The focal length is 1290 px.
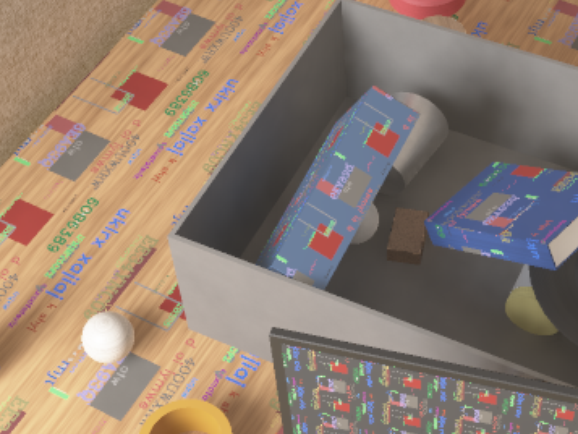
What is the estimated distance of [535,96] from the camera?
4.934 feet

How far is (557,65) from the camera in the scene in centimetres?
144.9

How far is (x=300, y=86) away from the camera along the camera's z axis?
151.4 cm

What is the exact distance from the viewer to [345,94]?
5.466ft

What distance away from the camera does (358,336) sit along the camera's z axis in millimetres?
1299

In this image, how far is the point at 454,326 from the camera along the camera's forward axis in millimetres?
1439

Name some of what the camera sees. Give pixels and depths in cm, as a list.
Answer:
- box (339, 190): 131.9 cm
- ball (107, 337): 140.6 cm

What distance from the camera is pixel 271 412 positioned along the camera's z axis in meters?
1.393
